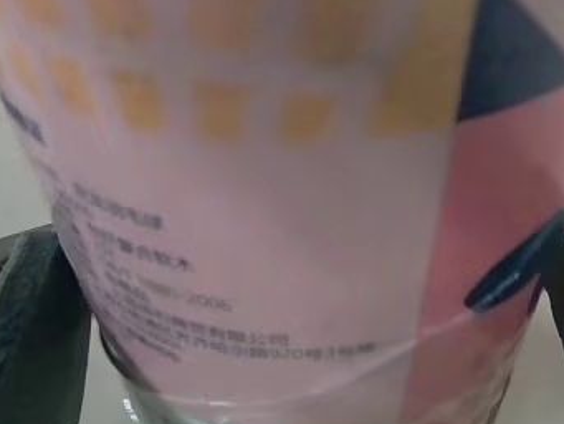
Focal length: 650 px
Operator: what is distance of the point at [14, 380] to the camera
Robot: 62 mm
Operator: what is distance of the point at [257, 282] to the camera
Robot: 54 mm
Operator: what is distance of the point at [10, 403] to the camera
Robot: 61 mm
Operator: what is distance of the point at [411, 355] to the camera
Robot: 62 mm
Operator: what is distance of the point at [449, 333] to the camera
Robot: 62 mm
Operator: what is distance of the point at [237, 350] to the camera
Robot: 59 mm
